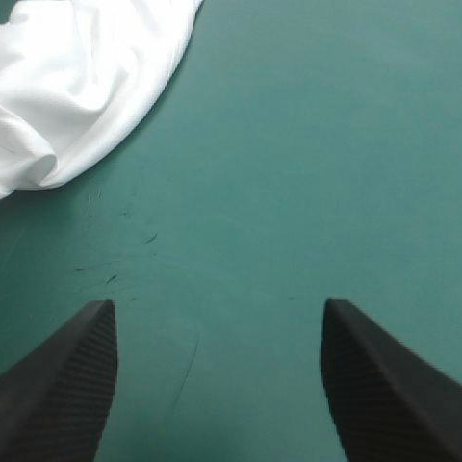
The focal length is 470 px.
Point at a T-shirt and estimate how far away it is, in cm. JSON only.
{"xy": [20, 107], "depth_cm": 26.4}
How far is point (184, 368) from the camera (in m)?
0.25
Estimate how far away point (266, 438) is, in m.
0.24
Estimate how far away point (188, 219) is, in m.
0.29
